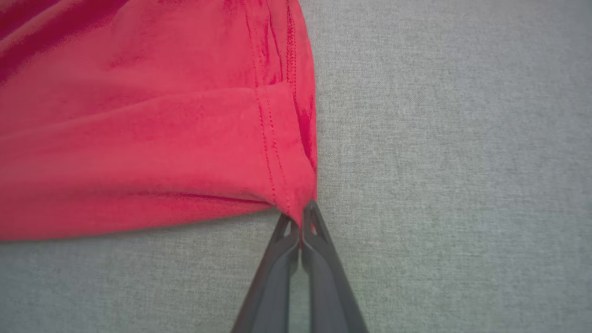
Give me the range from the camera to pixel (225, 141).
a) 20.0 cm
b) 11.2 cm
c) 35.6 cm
b
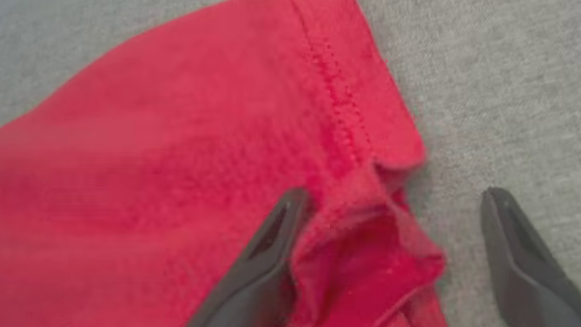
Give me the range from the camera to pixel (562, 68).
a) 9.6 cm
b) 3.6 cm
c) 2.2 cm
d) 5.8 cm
a
